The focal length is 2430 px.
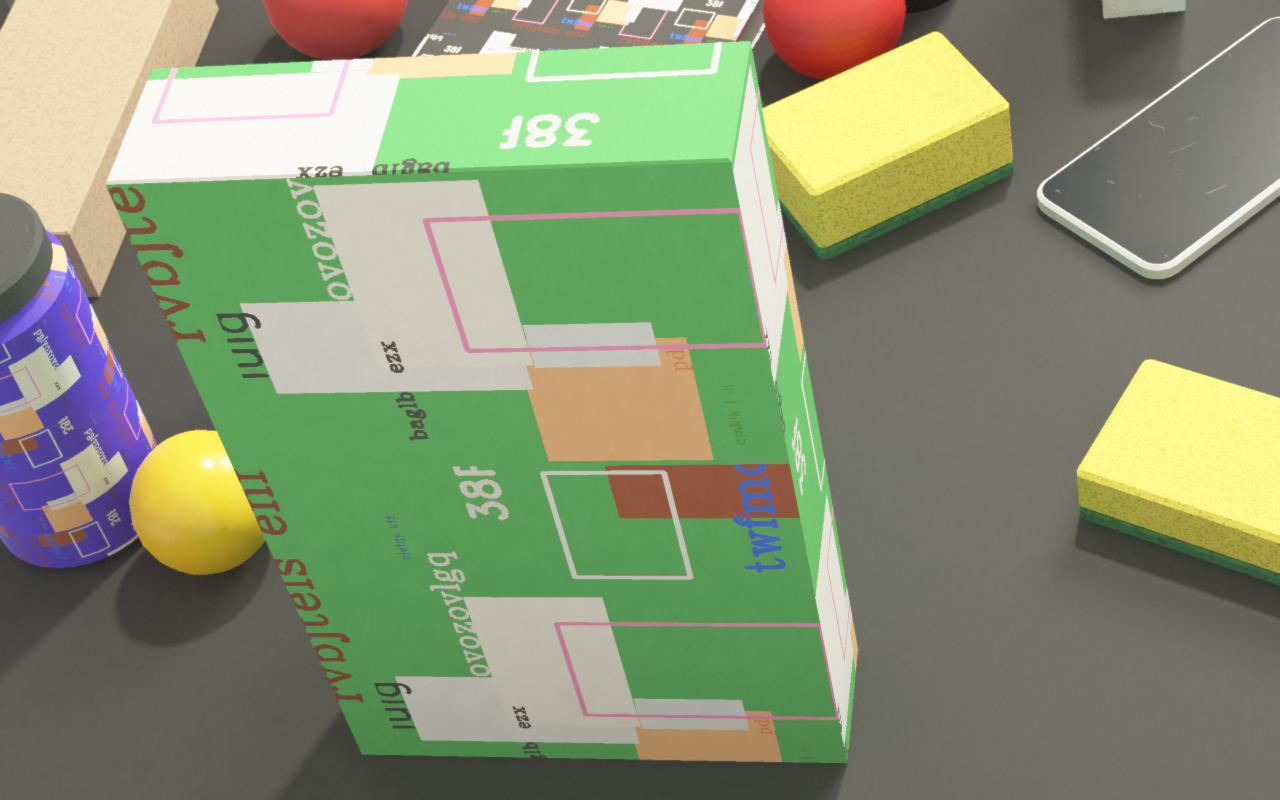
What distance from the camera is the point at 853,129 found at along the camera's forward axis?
1.02m

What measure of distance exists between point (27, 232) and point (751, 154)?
0.34 metres

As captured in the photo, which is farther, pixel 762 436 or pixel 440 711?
pixel 440 711

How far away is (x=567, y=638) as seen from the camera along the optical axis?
822 millimetres

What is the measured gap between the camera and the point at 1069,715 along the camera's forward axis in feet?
2.80

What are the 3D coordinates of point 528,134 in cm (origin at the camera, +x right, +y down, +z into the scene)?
(-3.1, -7.3, 66.8)

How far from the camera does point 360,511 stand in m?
0.78

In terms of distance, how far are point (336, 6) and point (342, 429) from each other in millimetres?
426

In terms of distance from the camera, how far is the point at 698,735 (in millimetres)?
856

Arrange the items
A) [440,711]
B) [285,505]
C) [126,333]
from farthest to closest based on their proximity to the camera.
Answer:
[126,333]
[440,711]
[285,505]

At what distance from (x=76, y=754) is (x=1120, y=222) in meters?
0.47

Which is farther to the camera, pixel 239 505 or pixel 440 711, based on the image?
pixel 239 505

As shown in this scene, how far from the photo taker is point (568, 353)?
0.71 metres

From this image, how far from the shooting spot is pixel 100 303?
108.8cm

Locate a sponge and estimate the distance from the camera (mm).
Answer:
(886,144), 1010 mm

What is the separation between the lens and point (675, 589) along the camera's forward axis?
793 mm

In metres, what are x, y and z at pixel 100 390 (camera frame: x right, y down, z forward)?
(-0.208, -0.004, 0.935)

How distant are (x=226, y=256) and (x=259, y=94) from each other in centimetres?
4.8
